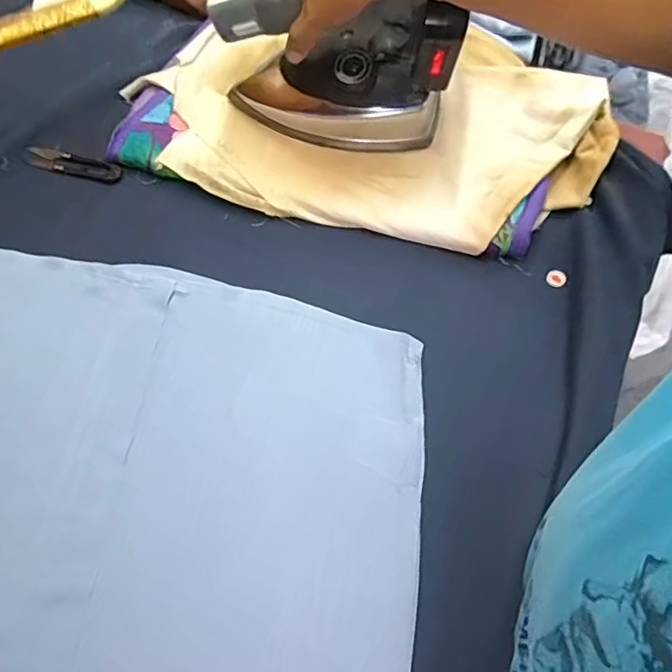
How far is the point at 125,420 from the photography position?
0.431m

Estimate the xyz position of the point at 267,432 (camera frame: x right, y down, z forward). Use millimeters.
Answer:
(-54, 77, 430)

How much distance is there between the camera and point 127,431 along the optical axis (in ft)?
1.408

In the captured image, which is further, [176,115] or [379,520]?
[176,115]

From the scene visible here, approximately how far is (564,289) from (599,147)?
0.135 meters

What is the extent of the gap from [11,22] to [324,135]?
0.835 feet

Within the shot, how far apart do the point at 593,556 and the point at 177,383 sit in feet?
1.063

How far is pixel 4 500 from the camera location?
400 mm

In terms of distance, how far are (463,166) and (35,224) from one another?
397 mm

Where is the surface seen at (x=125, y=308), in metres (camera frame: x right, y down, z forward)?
(-0.181, -0.023, 0.466)

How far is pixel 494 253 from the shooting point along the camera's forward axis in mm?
476

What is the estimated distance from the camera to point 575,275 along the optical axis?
0.473 metres

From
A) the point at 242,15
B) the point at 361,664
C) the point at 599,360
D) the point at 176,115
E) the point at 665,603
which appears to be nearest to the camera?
the point at 665,603

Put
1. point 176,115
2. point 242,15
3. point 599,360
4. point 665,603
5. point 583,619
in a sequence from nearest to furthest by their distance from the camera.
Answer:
point 665,603 < point 583,619 < point 242,15 < point 599,360 < point 176,115

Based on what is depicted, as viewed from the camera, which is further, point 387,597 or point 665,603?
point 387,597

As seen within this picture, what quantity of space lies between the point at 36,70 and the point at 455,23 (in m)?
0.433

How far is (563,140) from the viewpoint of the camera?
1.604ft

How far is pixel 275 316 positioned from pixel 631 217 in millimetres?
328

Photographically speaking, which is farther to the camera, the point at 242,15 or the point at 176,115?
the point at 176,115

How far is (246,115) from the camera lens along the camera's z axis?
1.709 ft

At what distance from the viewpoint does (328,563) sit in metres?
0.402

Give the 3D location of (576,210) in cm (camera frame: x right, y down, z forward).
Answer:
(21.7, -11.3, 48.7)

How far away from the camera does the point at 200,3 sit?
1.891 ft
